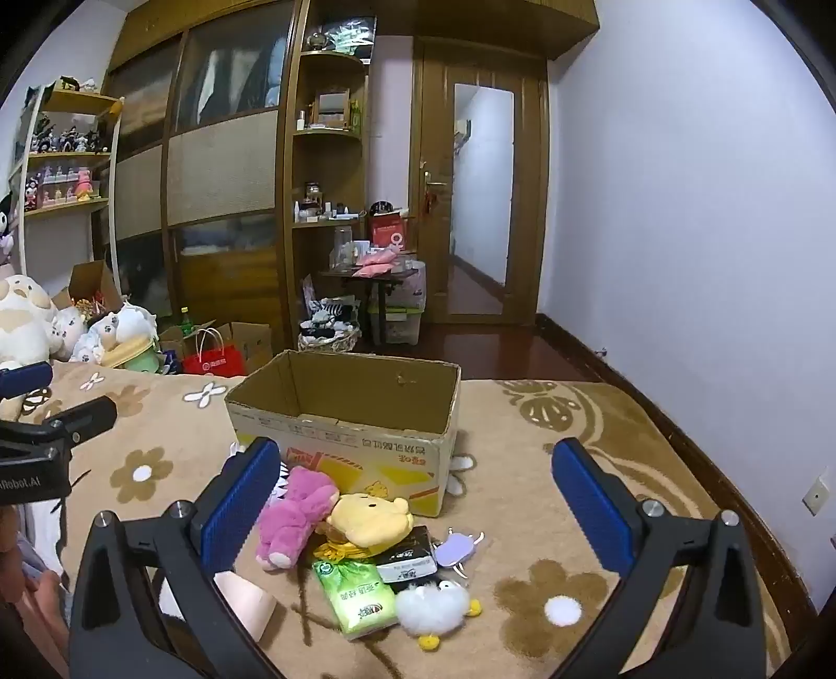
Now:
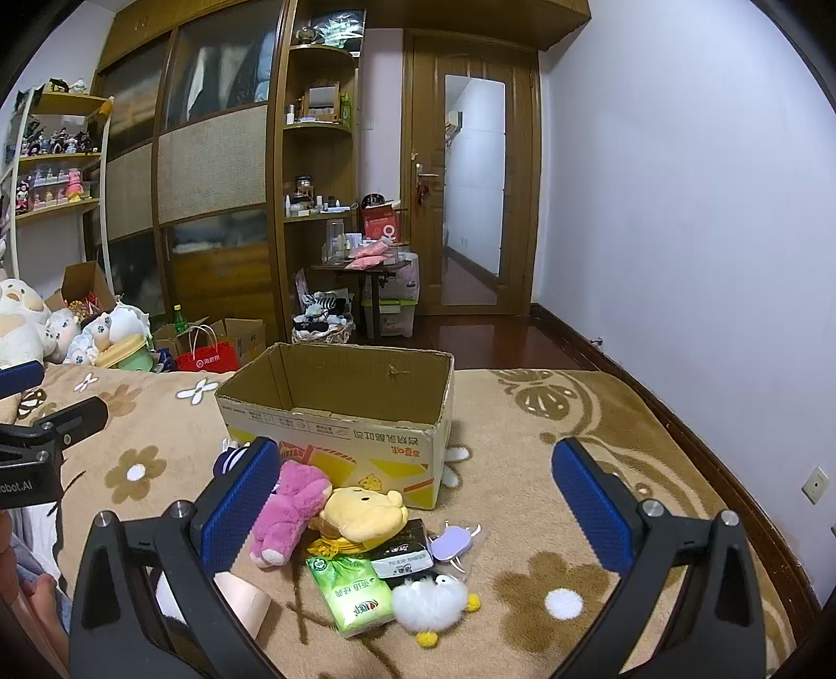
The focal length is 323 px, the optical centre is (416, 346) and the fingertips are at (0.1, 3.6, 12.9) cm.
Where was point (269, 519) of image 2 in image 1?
[277, 523]
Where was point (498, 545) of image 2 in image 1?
[500, 552]
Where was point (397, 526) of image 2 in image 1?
[402, 532]
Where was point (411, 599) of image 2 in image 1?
[415, 604]
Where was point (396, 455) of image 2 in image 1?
[403, 463]
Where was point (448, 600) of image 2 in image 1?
[451, 604]
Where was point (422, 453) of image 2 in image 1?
[428, 462]
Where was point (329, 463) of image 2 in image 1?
[336, 470]
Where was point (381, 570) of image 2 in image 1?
[386, 574]
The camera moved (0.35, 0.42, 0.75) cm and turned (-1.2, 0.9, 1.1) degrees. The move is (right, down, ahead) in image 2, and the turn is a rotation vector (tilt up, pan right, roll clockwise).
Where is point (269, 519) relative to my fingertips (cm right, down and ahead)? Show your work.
Match in image 1: (277, 523)
Lens distortion: too large to triangulate
Depth by eye ~ 23.2 cm
Right of the camera ~ -12.9 cm
Down from the camera ~ 15.2 cm
From the fingertips = (right, down, depth) - fingertips = (-12.9, 15.2, 23.2) - (0.1, 3.6, 12.9) = (-13.0, 11.6, 10.3) cm
If I closed now, would that point be between the fingertips? no
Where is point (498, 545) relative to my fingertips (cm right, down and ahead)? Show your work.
Match in image 1: (500, 552)
Lens distortion: too large to triangulate
Depth by eye ~ 26.1 cm
Right of the camera ~ 7.8 cm
Down from the camera ~ 19.1 cm
From the fingertips = (right, down, depth) - fingertips = (7.8, 19.1, 26.1) - (0.1, 3.6, 12.9) = (7.7, 15.5, 13.2) cm
If I closed now, would that point be between the fingertips? no
